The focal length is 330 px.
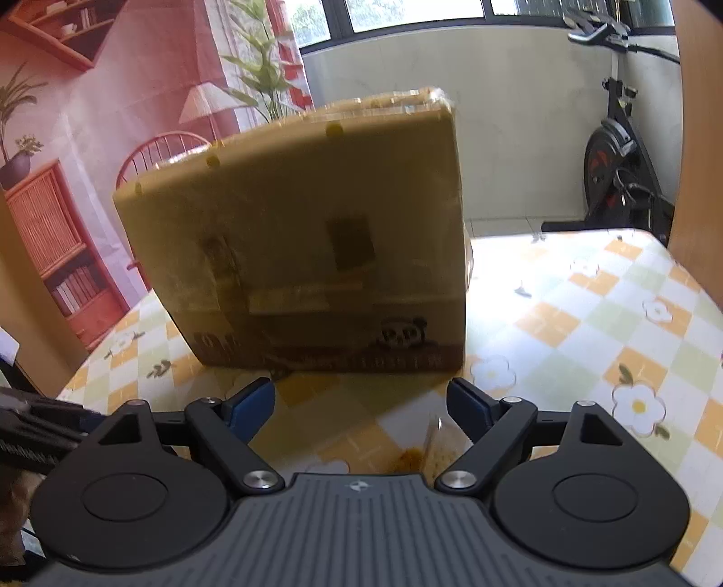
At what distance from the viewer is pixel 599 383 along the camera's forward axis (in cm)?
22.1

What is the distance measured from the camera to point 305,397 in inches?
11.54

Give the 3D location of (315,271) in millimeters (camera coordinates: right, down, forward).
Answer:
(-29, -22, 234)

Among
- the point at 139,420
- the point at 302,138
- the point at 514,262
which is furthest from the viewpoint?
the point at 514,262

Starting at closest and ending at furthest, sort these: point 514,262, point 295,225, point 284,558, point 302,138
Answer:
point 284,558, point 302,138, point 295,225, point 514,262

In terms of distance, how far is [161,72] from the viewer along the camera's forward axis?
0.733 metres

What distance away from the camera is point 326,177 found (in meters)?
0.186

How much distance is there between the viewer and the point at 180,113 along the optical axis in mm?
838

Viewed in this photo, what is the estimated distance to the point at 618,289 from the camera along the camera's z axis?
0.299 m

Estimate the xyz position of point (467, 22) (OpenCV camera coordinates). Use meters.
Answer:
(0.472, -1.213, 1.024)

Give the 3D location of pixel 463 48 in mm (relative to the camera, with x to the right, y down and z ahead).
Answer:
(437, -1056, 1055)

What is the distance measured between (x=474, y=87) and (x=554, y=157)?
1.546 feet

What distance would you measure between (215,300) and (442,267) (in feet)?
0.611

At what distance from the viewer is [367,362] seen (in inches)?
11.37

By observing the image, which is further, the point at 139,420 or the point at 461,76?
the point at 461,76

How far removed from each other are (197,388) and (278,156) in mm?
263

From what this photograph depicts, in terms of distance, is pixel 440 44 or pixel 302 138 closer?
pixel 302 138

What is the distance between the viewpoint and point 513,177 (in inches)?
53.37

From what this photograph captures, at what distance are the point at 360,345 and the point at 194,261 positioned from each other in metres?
0.152

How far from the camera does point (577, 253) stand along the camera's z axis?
373mm

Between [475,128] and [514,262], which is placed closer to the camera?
[514,262]

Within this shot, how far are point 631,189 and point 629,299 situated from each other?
588mm

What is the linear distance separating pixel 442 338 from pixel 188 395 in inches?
10.48
